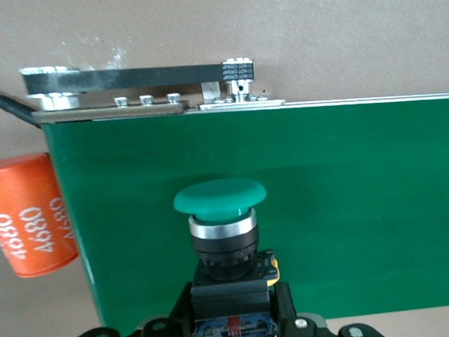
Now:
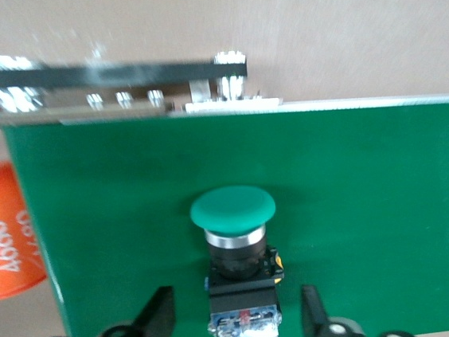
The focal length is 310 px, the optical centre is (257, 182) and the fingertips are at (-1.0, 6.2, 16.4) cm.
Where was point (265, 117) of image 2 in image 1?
[270, 114]
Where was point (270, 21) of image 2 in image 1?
[274, 25]
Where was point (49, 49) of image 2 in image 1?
[76, 54]
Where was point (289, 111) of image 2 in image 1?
[291, 107]
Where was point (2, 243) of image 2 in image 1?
[39, 227]
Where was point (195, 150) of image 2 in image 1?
[208, 143]
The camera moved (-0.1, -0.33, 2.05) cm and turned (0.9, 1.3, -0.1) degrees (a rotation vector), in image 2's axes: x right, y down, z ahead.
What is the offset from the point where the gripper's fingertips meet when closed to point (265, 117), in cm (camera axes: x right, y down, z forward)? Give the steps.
Same point in image 1: (270, 114)
Lens distortion: small
Corrected for the turn = (270, 114) rotated by (-0.9, -1.3, 0.1) degrees = (263, 119)
Parallax in x = 263 - 265 = -2 px, too small to triangulate
Depth by eye ~ 14.9 cm
Right of the camera = (x - centre x) * depth / focal length = (265 - 257) * 14.9 / 310 = 0.4 cm
Down from the camera = (y - centre y) * depth / focal length = (117 - 182) * 14.9 / 310 = -3.1 cm
Offset = (right, down, depth) - fingertips = (0.4, -3.1, 14.9) - (-1.0, 6.2, 16.4) = (1.4, -9.3, -1.5) cm
If I closed now, would that point be between the fingertips? no
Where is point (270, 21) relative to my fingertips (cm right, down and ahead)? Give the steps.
Same point in image 1: (274, 25)
Lens distortion: small
Corrected for the turn = (274, 25) rotated by (-0.9, -1.3, 0.1) degrees = (267, 31)
Parallax in y = 31 - 21 = 10 px
Pixels from centre = 31 - 182 = -151 px
Depth = (focal length * move down - pixels from centre * move ahead) / parallax = (310 * (-0.33) - (-151) * 2.05) / 10 = (-102.3 - (-309.55)) / 10 = 207.25 / 10 = 20.7 cm
Right of the camera ~ 0.9 cm
Down from the camera ~ -10.9 cm
Offset = (right, down, depth) - fingertips = (0.9, -10.9, 20.7) - (-1.0, 6.2, 16.4) = (1.9, -17.1, 4.3) cm
If I closed now, would that point be between the fingertips? no
